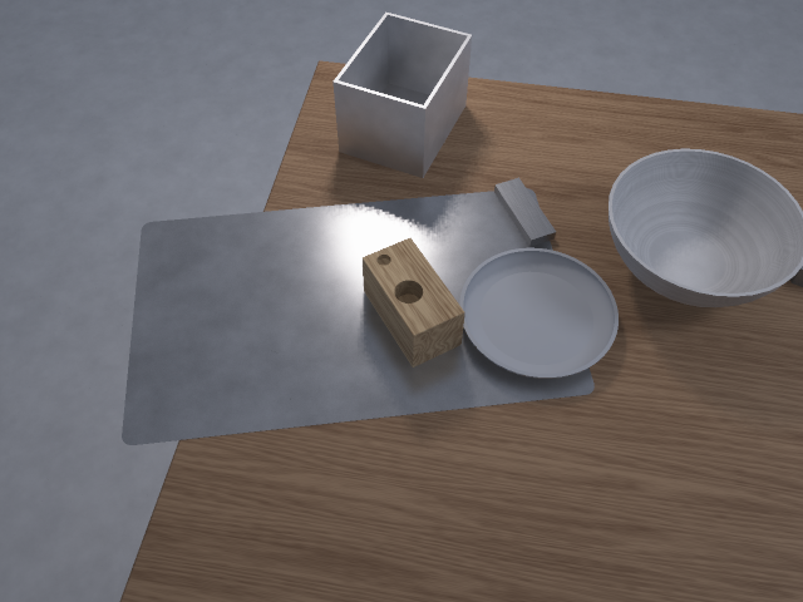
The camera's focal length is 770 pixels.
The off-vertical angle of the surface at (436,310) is 90 degrees.
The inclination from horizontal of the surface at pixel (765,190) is 75 degrees.
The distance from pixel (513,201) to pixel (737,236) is 20.3 centimeters.
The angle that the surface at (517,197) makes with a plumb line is 90 degrees.
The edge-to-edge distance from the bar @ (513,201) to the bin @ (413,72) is 7.0 centimeters.
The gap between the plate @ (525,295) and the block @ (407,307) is 0.5 centimeters.
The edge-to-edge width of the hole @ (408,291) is 2.3 centimeters.
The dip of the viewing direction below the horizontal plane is 54 degrees.
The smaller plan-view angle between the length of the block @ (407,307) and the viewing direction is 29 degrees.
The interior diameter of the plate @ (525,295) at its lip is 12.6 centimeters.
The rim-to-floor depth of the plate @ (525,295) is 1.1 centimeters.
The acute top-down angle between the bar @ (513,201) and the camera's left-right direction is 68 degrees.
